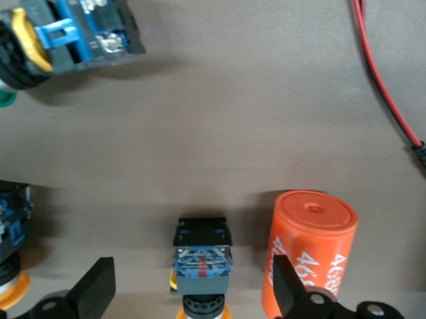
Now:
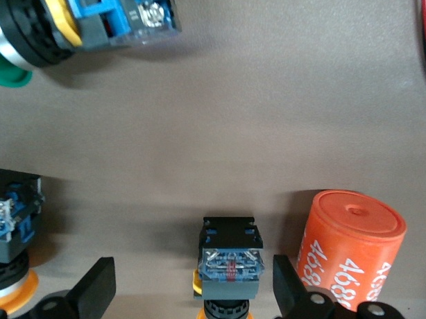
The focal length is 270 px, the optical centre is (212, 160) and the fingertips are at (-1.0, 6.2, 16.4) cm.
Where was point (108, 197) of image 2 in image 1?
[91, 202]
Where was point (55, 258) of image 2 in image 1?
[46, 260]
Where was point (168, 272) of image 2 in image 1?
[149, 270]
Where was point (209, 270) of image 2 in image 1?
[182, 266]
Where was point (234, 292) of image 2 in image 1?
[206, 287]
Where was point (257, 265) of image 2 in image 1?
[226, 261]
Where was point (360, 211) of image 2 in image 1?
[318, 208]
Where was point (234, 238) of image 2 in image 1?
[204, 236]
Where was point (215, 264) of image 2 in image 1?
[187, 261]
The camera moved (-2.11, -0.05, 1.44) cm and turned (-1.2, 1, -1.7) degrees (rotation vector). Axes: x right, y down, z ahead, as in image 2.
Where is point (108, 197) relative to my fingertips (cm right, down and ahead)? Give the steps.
Same point in image 1: (91, 202)
Lens distortion: small
Without the rotation = (91, 202) rotated by (1.2, -1, 1.7) degrees = (85, 193)
Parallax in x = 85 - 108 = -23 px
Pixels from centre = 85 - 212 = -127 px
Depth = (focal length * move right - pixels from centre * move ahead) / parallax = (270 * (-2.11) - (-127) * 1.44) / (-23) = (-569.7 - (-182.88)) / (-23) = -386.82 / (-23) = 16.8 cm
Right of the camera = (x - centre x) * depth / focal length = (108 - 212) * 16.8 / 270 = -6.5 cm
Down from the camera = (y - centre y) * depth / focal length = (197 - 160) * 16.8 / 270 = 2.3 cm
From the fingertips = (right, down, depth) - fingertips = (-6.5, 2.3, 16.8) - (-1.0, 6.2, 16.4) = (-5.5, -3.9, 0.4) cm
Between the fingers? no
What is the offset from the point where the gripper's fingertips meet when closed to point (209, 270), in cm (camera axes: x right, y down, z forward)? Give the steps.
Same point in image 1: (182, 266)
Lens distortion: small
Without the rotation = (182, 266) rotated by (1.2, -1, 1.7) degrees = (174, 259)
Parallax in x = 174 - 209 = -35 px
Pixels from centre = 174 - 212 = -38 px
Depth = (focal length * move right - pixels from centre * move ahead) / parallax = (270 * (-2.11) - (-38) * 1.44) / (-35) = (-569.7 - (-54.72)) / (-35) = -514.98 / (-35) = 14.7 cm
Right of the camera = (x - centre x) * depth / focal length = (209 - 212) * 14.7 / 270 = -0.2 cm
Down from the camera = (y - centre y) * depth / focal length = (270 - 160) * 14.7 / 270 = 6.0 cm
From the fingertips = (right, down, depth) - fingertips = (-0.2, 6.0, 14.7) - (-1.0, 6.2, 16.4) = (0.8, -0.2, -1.7) cm
Between the fingers? yes
